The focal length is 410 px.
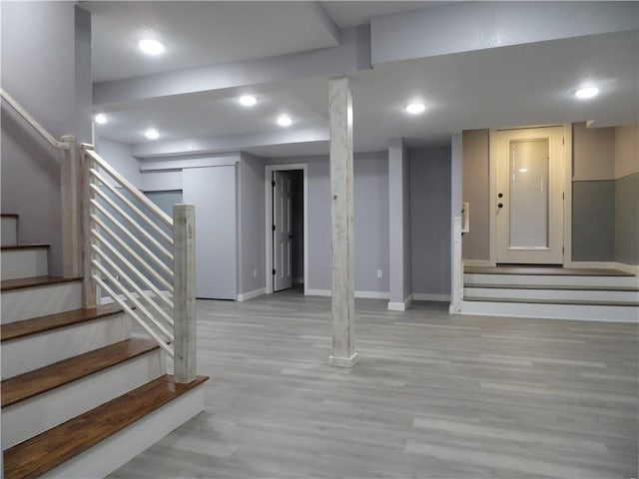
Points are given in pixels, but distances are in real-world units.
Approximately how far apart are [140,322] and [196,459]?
84cm

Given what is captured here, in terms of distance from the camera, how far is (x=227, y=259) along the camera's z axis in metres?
6.59

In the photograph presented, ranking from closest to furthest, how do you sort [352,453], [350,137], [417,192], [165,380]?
[352,453] → [165,380] → [350,137] → [417,192]

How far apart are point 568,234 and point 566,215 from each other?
0.29 metres

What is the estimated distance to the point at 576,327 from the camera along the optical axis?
455cm

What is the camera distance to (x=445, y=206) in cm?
633

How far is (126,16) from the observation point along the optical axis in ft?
8.97

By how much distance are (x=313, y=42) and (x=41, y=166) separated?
203cm

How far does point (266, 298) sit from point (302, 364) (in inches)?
133

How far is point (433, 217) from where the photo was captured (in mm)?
6387

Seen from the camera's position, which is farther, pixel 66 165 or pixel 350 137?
pixel 350 137

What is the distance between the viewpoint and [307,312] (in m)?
5.51

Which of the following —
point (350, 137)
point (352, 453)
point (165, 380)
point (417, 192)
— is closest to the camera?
point (352, 453)

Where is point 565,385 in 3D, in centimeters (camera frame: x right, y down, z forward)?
(171, 102, 287)

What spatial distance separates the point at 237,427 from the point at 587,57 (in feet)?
11.0

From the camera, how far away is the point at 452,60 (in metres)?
2.93

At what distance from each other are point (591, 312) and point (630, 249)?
131cm

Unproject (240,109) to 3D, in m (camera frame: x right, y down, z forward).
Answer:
(-0.92, -1.51, 4.80)

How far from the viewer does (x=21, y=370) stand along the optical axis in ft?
6.30

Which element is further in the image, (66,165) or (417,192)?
(417,192)

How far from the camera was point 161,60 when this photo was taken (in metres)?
3.38

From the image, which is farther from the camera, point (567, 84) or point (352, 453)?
point (567, 84)

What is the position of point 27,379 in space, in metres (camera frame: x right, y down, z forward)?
(-1.31, 0.63, 1.85)
